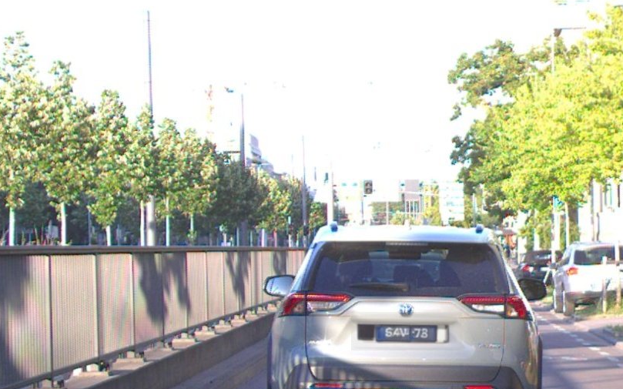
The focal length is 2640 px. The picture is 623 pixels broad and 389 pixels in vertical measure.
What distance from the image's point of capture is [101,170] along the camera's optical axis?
70.8 meters

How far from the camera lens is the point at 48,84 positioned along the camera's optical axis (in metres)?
61.5

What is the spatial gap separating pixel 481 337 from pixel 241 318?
51.4ft

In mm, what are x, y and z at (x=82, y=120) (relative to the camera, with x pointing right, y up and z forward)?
(-6080, 1950, 70580)

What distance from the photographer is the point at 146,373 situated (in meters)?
21.1

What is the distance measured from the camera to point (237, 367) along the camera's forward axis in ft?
93.3

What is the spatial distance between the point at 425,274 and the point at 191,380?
24.8ft

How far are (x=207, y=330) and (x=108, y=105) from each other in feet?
142

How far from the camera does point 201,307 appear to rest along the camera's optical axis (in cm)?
2722

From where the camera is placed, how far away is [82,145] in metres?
70.9

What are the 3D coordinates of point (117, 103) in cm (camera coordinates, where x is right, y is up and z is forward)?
(-519, 241, 7121)

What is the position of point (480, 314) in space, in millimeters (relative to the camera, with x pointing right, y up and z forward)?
(1070, -756, 16695)

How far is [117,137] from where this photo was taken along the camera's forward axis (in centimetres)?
7128

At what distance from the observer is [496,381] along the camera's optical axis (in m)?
16.7

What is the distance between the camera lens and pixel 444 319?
16680 mm

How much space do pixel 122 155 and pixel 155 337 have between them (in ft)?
159
